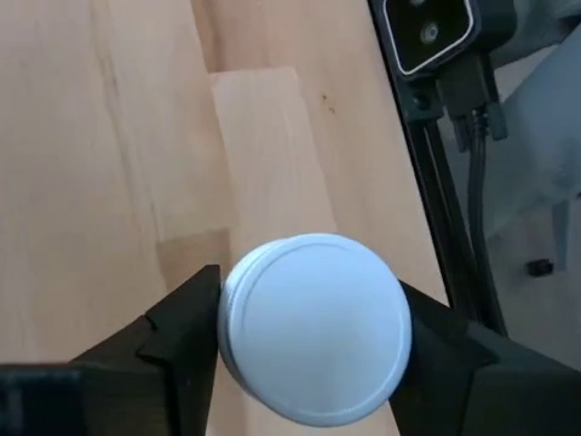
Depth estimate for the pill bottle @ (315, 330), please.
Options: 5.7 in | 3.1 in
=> 3.1 in
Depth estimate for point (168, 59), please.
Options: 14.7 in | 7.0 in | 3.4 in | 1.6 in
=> 7.0 in
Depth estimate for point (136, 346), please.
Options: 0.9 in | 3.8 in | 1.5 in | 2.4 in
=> 2.4 in
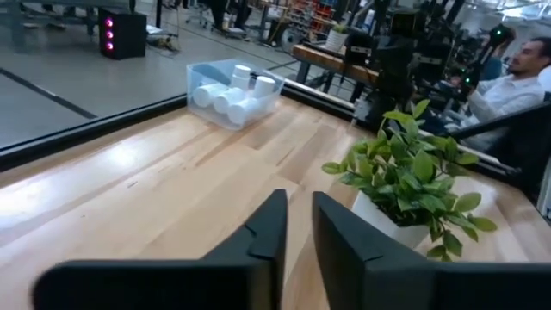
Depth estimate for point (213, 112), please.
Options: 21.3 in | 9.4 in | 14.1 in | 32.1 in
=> 21.3 in
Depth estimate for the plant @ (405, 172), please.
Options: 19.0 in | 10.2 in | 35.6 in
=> 10.2 in
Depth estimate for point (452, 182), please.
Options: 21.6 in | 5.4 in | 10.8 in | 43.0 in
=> 10.8 in
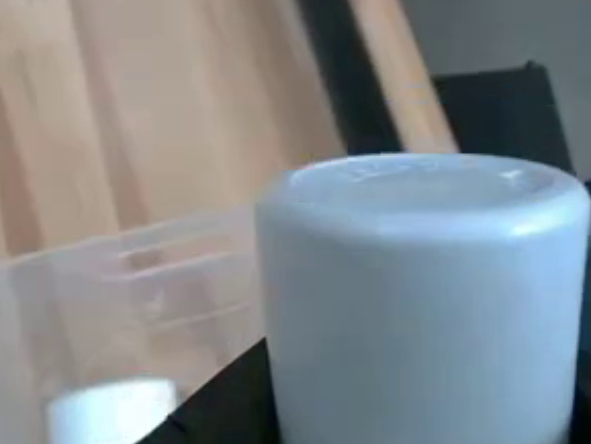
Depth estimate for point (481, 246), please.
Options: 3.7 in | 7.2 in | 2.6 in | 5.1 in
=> 2.6 in
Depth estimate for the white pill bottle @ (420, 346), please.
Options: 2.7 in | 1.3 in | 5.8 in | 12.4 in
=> 2.7 in
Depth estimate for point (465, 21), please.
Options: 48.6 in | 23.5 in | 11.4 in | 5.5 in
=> 48.6 in
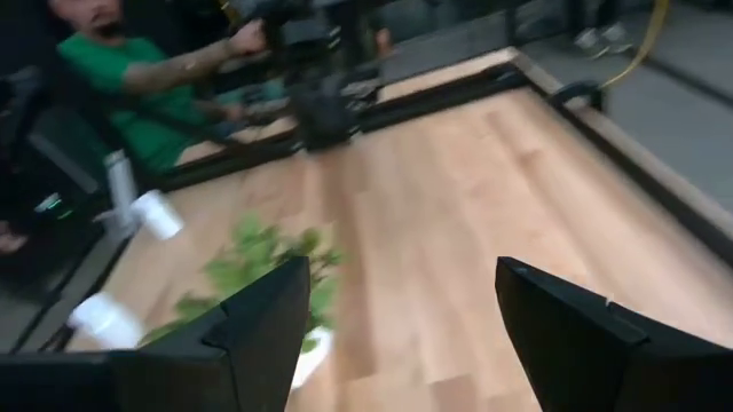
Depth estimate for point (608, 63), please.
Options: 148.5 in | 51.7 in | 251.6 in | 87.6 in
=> 87.6 in
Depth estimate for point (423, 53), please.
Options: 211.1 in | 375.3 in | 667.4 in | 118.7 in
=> 118.7 in
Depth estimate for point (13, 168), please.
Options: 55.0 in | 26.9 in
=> 26.9 in
